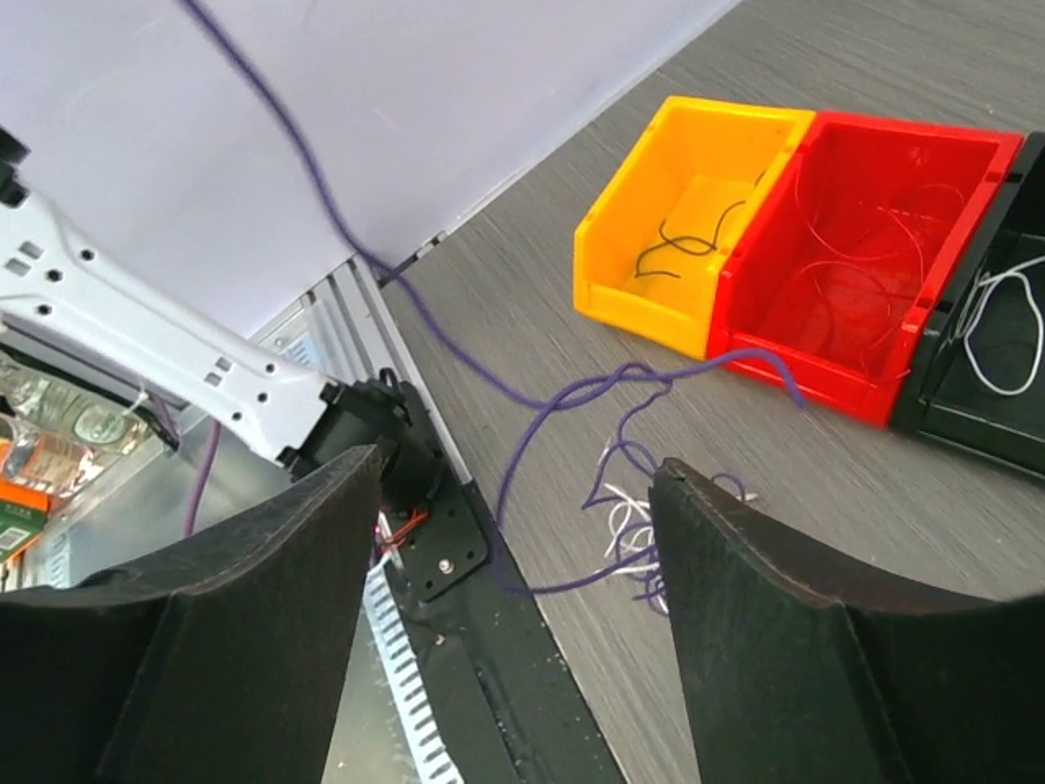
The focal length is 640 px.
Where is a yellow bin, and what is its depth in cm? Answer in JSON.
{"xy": [655, 244], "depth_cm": 53.4}
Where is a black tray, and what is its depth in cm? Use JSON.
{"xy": [944, 404], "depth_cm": 34.8}
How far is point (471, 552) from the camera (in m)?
0.48
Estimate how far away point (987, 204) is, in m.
0.35
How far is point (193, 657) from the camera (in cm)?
6.7
